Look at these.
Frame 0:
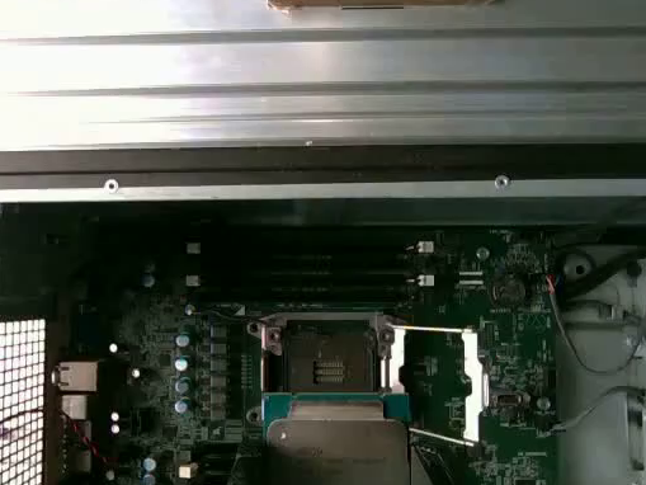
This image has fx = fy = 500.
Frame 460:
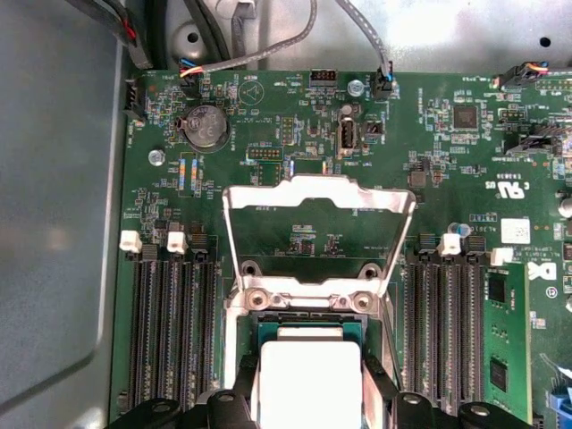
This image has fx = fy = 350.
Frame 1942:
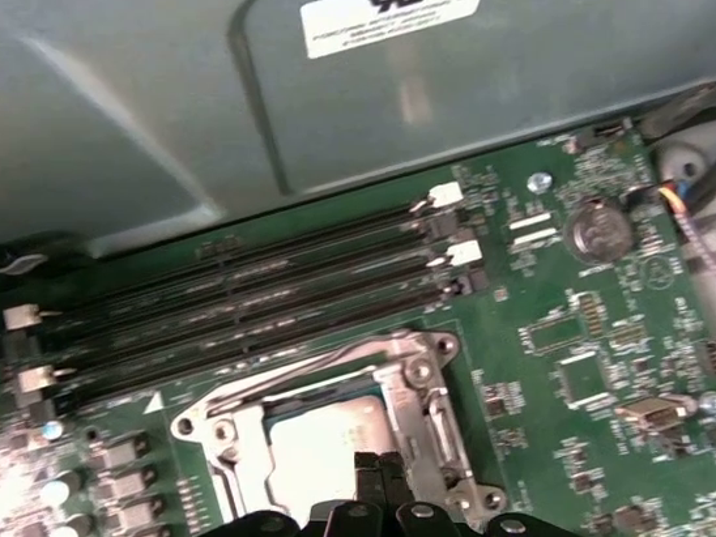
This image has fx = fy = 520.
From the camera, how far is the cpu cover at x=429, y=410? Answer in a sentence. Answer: In this image, the depth of the cpu cover at x=429, y=410 is roughly 17.8 cm.
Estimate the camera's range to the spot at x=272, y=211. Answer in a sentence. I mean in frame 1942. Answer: Along the camera's viewing axis, the spot at x=272, y=211 is 18.7 cm out.
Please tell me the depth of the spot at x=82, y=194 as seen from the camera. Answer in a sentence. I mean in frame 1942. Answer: As far as I can tell, the spot at x=82, y=194 is 13.0 cm from the camera.
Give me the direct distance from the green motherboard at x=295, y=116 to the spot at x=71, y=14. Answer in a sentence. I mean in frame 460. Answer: Taking depth into account, the green motherboard at x=295, y=116 and the spot at x=71, y=14 are 9.8 cm apart.
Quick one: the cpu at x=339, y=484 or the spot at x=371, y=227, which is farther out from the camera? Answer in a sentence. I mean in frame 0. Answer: Of the two, the spot at x=371, y=227 and the cpu at x=339, y=484, the farther is the spot at x=371, y=227.
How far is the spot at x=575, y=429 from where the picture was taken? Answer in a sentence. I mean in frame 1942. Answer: The camera's distance to the spot at x=575, y=429 comes out to 18.6 cm.
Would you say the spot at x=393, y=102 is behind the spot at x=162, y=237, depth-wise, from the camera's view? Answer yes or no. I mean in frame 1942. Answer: No
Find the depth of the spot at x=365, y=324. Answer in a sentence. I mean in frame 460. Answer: From the lens, the spot at x=365, y=324 is about 15.7 cm away.
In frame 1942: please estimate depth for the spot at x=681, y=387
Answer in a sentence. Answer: The spot at x=681, y=387 has a depth from the camera of 19.0 cm.
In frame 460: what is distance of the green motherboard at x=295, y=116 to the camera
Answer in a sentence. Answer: The green motherboard at x=295, y=116 has a depth from the camera of 16.9 cm.
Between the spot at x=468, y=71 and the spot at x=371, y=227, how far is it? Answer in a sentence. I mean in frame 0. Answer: distance from the spot at x=371, y=227 to the spot at x=468, y=71 is roughly 13.4 cm
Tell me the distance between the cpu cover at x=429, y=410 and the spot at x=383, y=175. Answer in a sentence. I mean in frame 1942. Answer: The estimated distance from the spot at x=383, y=175 to the cpu cover at x=429, y=410 is 8.4 cm.
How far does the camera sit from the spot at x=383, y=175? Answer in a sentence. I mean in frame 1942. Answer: Measured from the camera, the spot at x=383, y=175 is 18.6 cm away.
